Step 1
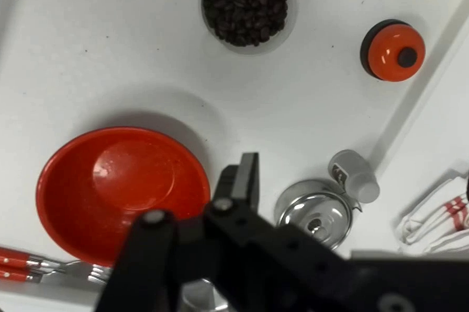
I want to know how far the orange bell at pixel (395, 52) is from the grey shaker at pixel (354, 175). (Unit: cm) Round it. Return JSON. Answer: {"result_cm": 15}
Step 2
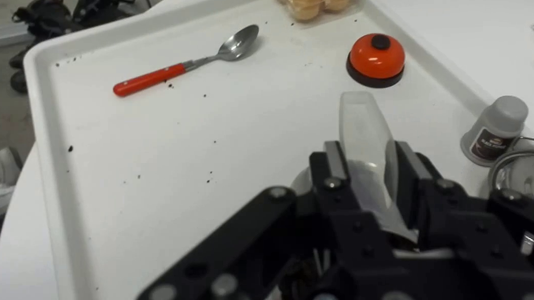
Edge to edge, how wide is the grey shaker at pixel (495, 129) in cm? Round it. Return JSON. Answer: {"result_cm": 4}
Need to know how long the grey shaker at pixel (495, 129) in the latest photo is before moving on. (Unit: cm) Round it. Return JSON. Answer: {"result_cm": 8}
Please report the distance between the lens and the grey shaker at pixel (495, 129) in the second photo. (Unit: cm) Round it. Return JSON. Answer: {"result_cm": 35}
